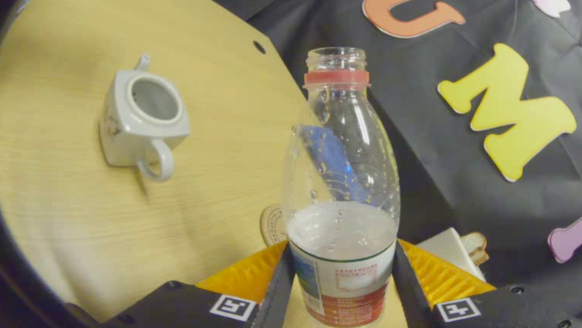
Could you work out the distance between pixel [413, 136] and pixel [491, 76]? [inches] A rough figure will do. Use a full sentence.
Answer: The vector from pixel [413, 136] to pixel [491, 76] has a length of 12 in.
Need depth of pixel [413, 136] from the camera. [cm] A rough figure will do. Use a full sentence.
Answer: Pixel [413, 136] sits 56 cm from the camera.
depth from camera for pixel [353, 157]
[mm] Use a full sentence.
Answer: Seen from the camera, pixel [353, 157] lies at a depth of 100 mm.
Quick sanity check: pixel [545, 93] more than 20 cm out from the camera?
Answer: Yes
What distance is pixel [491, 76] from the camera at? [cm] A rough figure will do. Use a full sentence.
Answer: The camera is separated from pixel [491, 76] by 46 cm.
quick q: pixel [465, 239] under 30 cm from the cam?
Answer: No
